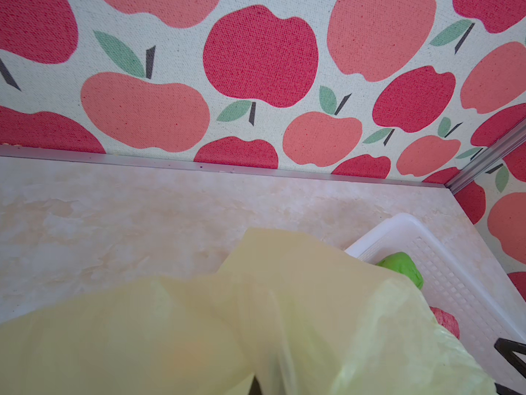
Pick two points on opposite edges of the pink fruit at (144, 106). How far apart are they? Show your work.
Real size ≈ 11.6 cm
Edge pixels: (138, 148), (149, 83)
Apparent size = sqrt((149 - 138)^2 + (148 - 83)^2) = 66 px
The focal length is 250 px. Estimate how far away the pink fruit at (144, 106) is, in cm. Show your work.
Depth = focal length * real size / apparent size = 250 * 11.6 / 66 = 43.9 cm
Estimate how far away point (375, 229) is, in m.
0.395
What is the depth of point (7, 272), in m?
0.295
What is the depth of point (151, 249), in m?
0.366
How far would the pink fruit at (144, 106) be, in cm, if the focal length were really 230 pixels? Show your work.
Depth = focal length * real size / apparent size = 230 * 11.6 / 66 = 40.4 cm
